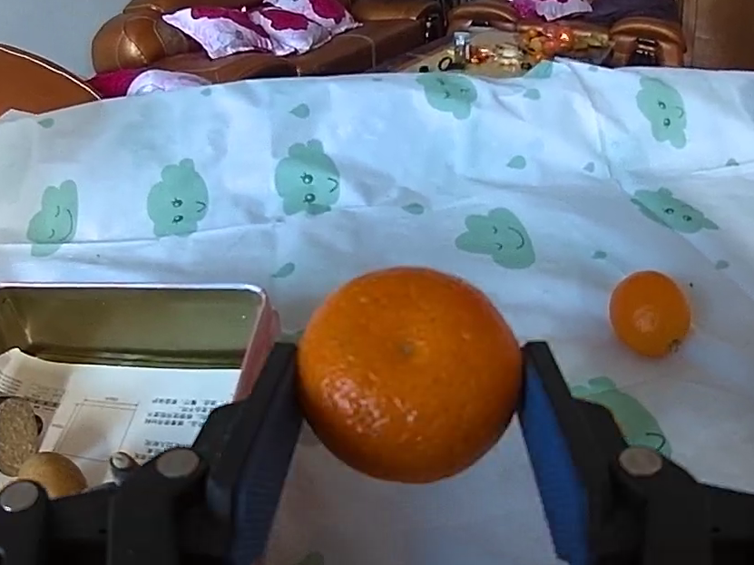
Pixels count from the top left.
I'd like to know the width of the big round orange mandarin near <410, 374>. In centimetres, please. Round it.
About 4 cm
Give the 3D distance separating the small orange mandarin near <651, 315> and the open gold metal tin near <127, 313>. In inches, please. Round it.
About 9 in
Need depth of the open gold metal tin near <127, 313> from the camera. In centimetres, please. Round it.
About 21 cm
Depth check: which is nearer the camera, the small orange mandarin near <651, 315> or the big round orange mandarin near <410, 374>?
The big round orange mandarin
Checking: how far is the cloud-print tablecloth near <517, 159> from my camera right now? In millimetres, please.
About 392 mm
